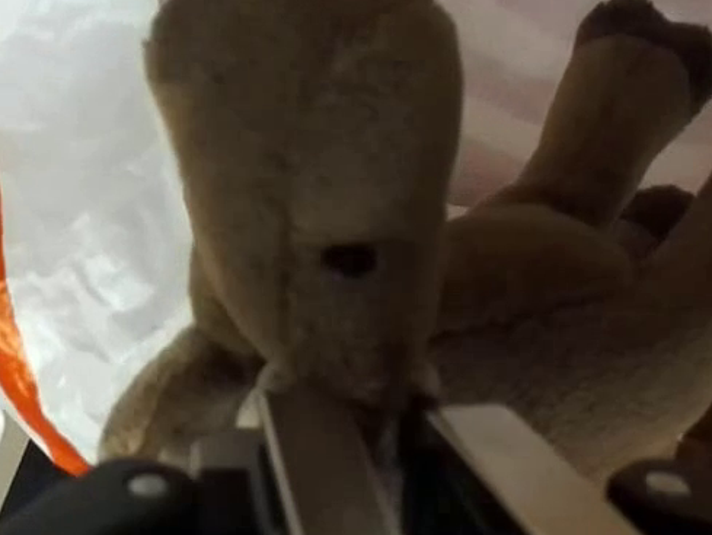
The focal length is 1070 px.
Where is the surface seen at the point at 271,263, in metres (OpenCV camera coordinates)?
(-0.011, -0.001, 0.141)

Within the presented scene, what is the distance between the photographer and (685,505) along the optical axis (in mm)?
127

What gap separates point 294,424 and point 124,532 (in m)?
0.034

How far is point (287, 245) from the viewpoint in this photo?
140 mm

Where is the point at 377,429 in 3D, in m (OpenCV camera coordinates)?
(0.003, 0.022, 0.148)

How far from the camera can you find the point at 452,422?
140 mm

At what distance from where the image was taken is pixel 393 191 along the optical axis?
13.8 centimetres

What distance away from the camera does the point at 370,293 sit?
0.464ft

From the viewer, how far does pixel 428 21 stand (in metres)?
0.138

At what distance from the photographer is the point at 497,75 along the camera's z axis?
35.5 centimetres

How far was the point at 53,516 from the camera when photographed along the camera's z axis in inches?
4.28

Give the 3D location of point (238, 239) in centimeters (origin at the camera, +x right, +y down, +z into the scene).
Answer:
(-1.6, -0.4, 14.2)

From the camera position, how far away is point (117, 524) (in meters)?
0.109
